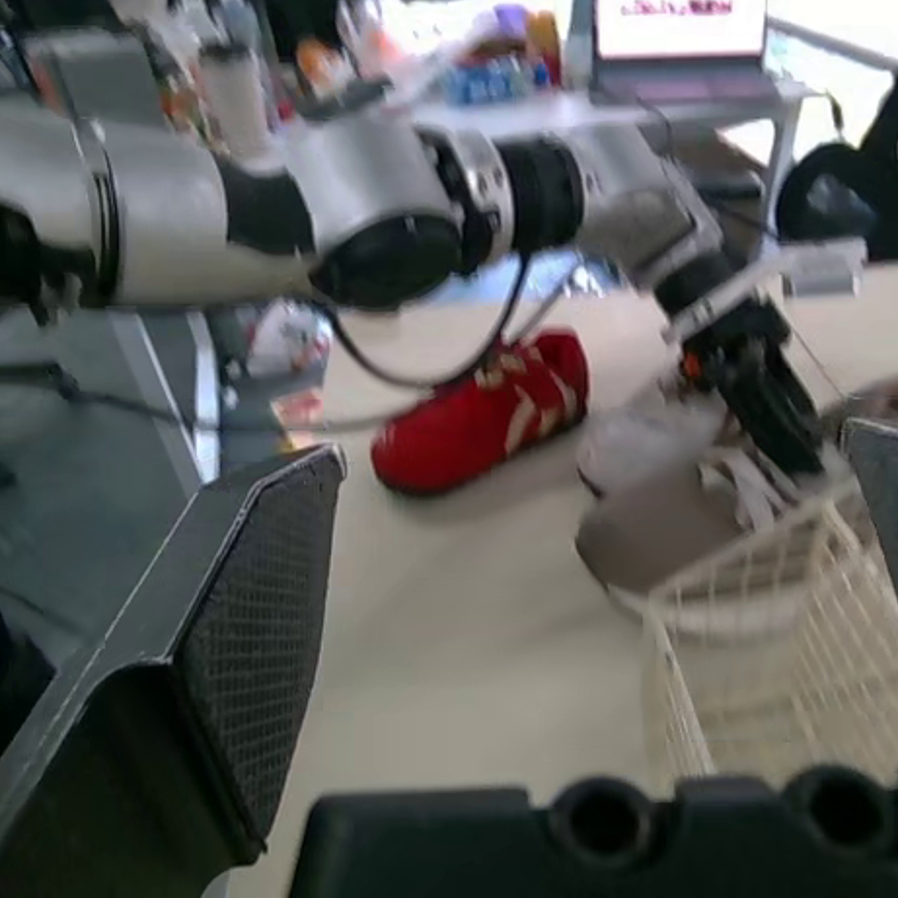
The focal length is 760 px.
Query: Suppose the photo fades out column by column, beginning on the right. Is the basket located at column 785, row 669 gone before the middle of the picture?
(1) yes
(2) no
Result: (1) yes
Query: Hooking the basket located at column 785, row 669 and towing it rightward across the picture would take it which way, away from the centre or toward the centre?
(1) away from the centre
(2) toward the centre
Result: (1) away from the centre
